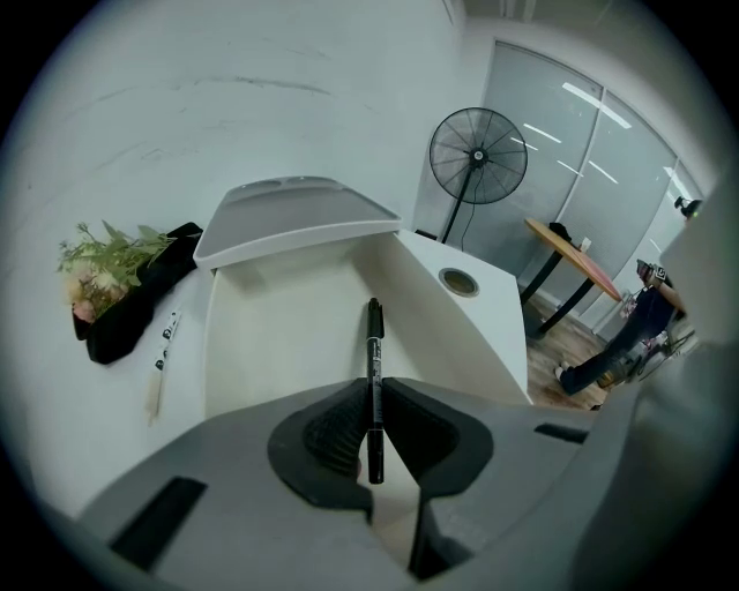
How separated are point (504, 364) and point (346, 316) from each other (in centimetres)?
13.3

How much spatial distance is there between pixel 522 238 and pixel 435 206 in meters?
1.032

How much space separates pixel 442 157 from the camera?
115.5cm

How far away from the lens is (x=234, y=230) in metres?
0.130

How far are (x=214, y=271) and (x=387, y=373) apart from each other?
0.159 m

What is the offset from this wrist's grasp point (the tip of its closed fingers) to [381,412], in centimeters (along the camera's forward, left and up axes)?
(-1.3, 0.1, -2.0)

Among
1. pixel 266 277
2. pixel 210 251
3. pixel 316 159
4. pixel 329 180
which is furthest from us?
pixel 316 159

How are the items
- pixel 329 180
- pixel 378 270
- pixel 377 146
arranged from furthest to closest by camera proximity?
pixel 377 146 > pixel 329 180 > pixel 378 270

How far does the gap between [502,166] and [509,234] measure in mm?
815

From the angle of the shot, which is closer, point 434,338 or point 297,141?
point 434,338

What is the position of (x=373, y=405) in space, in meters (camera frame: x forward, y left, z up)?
(0.099, -0.002, -0.070)

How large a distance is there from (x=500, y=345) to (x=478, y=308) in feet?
0.193

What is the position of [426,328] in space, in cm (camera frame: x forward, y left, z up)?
(15.2, -5.1, -3.1)

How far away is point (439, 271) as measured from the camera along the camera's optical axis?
0.877 ft

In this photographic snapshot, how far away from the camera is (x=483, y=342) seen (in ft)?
0.349

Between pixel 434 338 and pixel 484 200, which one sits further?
pixel 484 200

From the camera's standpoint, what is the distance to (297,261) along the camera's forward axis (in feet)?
0.544

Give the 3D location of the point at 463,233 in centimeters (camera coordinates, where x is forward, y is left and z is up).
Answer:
(184.1, -108.4, 71.0)

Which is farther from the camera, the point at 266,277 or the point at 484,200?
the point at 484,200

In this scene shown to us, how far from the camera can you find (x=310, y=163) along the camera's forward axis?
0.440 metres

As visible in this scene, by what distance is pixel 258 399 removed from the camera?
10.3 centimetres

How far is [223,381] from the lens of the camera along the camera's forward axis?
80 millimetres

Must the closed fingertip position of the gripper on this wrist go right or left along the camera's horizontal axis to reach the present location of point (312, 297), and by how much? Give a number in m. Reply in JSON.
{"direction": "left", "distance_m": 0.068}

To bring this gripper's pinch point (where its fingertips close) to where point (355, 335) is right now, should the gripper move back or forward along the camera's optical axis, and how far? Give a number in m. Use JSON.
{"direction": "forward", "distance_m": 0.044}

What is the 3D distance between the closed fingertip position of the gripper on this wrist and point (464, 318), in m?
0.071

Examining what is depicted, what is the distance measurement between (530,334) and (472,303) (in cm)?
159.5

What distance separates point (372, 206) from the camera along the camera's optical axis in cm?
20.7
